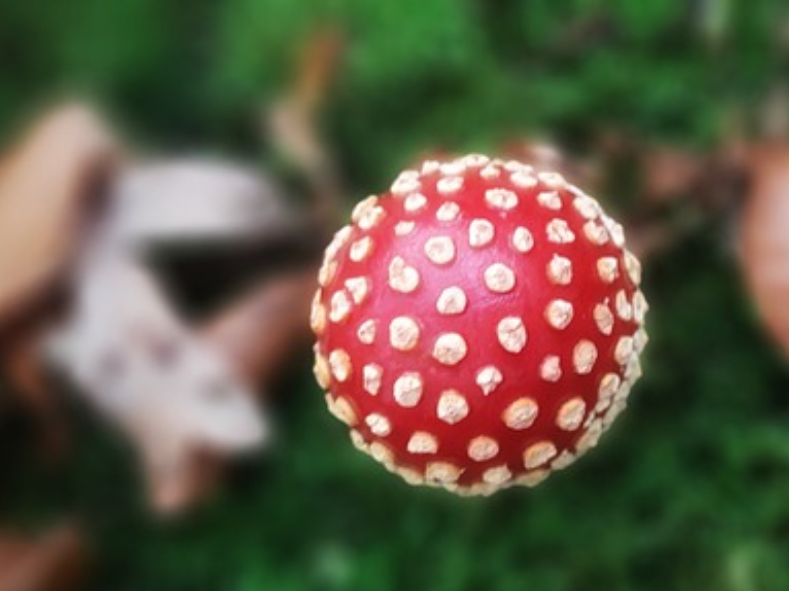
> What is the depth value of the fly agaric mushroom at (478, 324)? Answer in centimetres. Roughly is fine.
37 centimetres.
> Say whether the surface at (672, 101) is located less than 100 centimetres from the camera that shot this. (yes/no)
Yes.
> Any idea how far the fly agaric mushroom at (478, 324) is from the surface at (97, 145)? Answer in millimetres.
205 millimetres.
